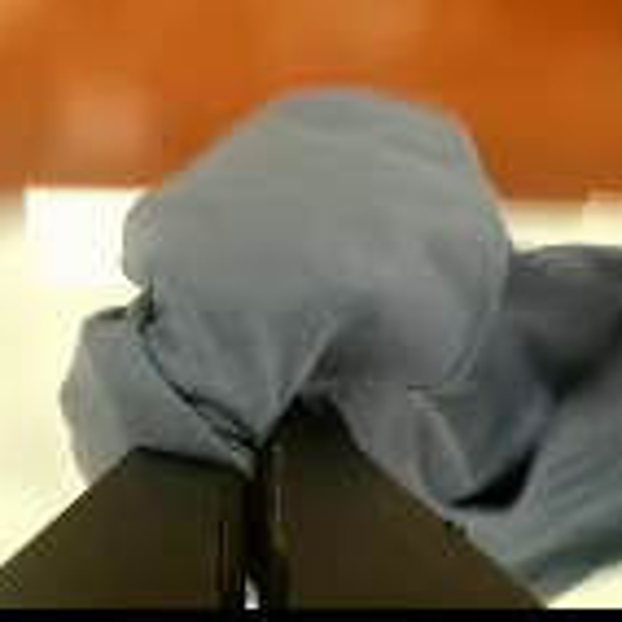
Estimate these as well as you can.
Operator: Let me know the depth of the spot at 32,470. Give it in mm.
Robot: 656 millimetres.
Operator: Say the depth of the spot at 102,265. Give it in mm.
Robot: 751 millimetres.
Operator: What depth does the camera see the spot at 81,308 at? Give it in mm.
Robot: 725 millimetres.
Operator: If I'm looking through this camera, how far away is the spot at 54,229? Give it in mm.
Robot: 746 millimetres.
Operator: dist the spot at 32,470 to the spot at 54,229? Give it in mm.
Robot: 182 millimetres.
Operator: The spot at 81,308 and the spot at 63,326: distance? Give it in mm.
Robot: 20 millimetres.
Operator: distance camera the spot at 2,475
Give it in mm.
Robot: 645 millimetres.
